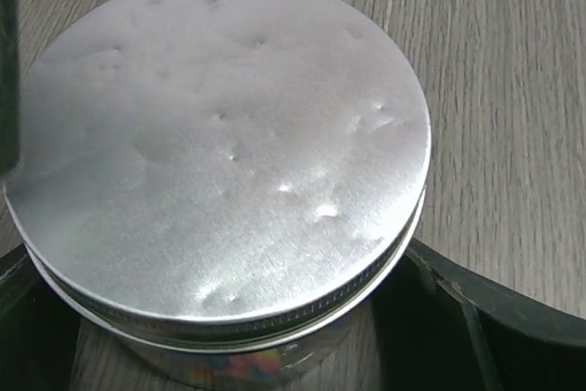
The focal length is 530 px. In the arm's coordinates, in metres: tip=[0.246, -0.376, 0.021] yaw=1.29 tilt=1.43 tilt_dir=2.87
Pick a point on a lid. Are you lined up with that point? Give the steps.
Lid: at (222, 169)
Spot straight below the gripper: (231, 234)
Offset right in the image: about 0.003 m
Offset up in the image: about -0.015 m, ignoring height (the point only appears above the landing spot because of the viewpoint)
Image right, in the arm's axes = (cos(yaw), sin(yaw)) = (cos(1.29), sin(1.29)) = (0.277, 0.961)
Image up, in the arm's axes = (-sin(yaw), cos(yaw)) = (-0.961, 0.277)
Move = offset right * image right + offset up * image up = 0.003 * (0.277, 0.961) + (-0.015) * (-0.961, 0.277) = (0.015, -0.001) m
New position = tip + move = (0.246, -0.376) + (0.015, -0.001) = (0.261, -0.377) m
Length of the move = sqrt(0.015^2 + (-0.001)^2) = 0.015 m
Lined up (within 0.02 m)? 0.015 < 0.02, so yes
